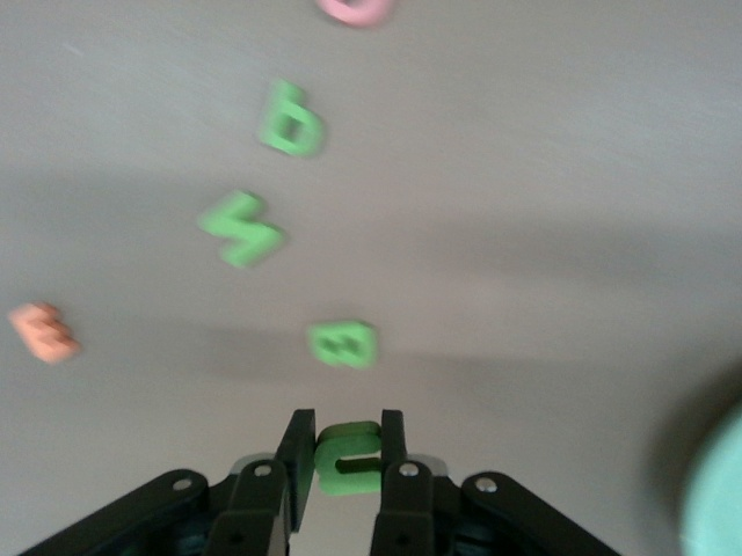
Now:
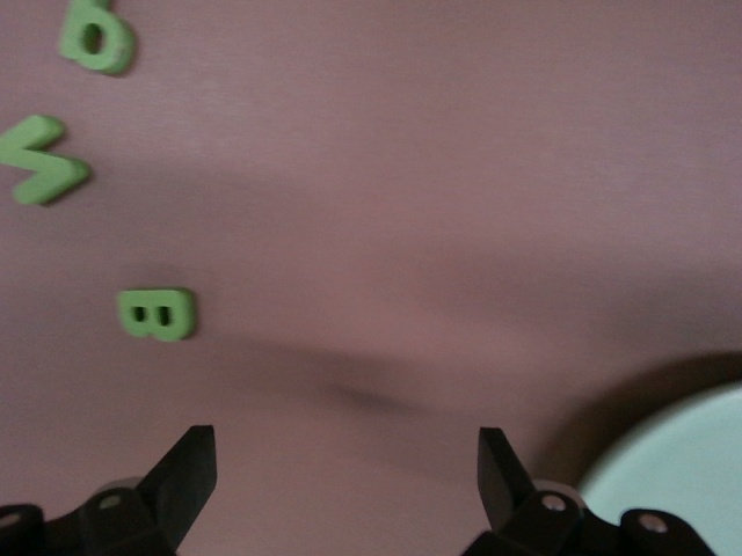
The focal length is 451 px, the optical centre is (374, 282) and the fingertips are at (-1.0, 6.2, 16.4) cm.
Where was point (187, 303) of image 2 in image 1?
[367, 333]
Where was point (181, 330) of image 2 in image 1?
[364, 356]
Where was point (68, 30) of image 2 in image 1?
[268, 122]
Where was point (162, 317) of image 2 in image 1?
[350, 348]
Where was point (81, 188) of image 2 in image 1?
[276, 248]
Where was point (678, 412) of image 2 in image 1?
out of view
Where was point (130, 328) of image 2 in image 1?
[325, 359]
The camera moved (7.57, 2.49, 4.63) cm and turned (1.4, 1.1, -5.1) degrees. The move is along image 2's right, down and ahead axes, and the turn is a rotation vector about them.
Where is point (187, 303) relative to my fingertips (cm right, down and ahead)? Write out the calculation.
Same point in image 1: (367, 333)
Lens distortion: small
Corrected for the turn = (367, 333) rotated by (-1.4, -1.1, 5.1) degrees = (353, 343)
Shift in x = 353 - 187 = 166 px
Pixels from centre = 353 - 374 = -21 px
Depth = (focal length * move right - pixels from centre * move ahead) / shift = (451 * 7.57 - (-21) * 4.63) / 166 = (3414.07 - (-97.23)) / 166 = 3511.3 / 166 = 21.2 cm
Right of the camera = (x - centre x) * depth / focal length = (187 - 374) * 21.2 / 451 = -8.8 cm
Down from the camera = (y - centre y) * depth / focal length = (303 - 282) * 21.2 / 451 = 1.0 cm
From the fingertips = (right, down, depth) - fingertips = (-8.8, 1.0, 21.2) - (-1.0, 6.2, 16.4) = (-7.8, -5.2, 4.8) cm
Between the fingers? no
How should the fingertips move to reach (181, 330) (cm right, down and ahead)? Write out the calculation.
Same point in image 1: (364, 356)
Lens distortion: small
Corrected for the turn = (364, 356) rotated by (-1.4, -1.1, 5.1) degrees = (348, 366)
Shift in x = 348 - 181 = 167 px
Pixels from centre = 348 - 374 = -26 px
Depth = (focal length * move right - pixels from centre * move ahead) / shift = (451 * 7.57 - (-26) * 4.63) / 167 = (3414.07 - (-120.38)) / 167 = 3534.45 / 167 = 21.2 cm
Right of the camera = (x - centre x) * depth / focal length = (181 - 374) * 21.2 / 451 = -9.1 cm
Down from the camera = (y - centre y) * depth / focal length = (330 - 282) * 21.2 / 451 = 2.3 cm
From the fingertips = (right, down, depth) - fingertips = (-9.1, 2.3, 21.2) - (-1.0, 6.2, 16.4) = (-8.1, -3.9, 4.8) cm
Between the fingers? no
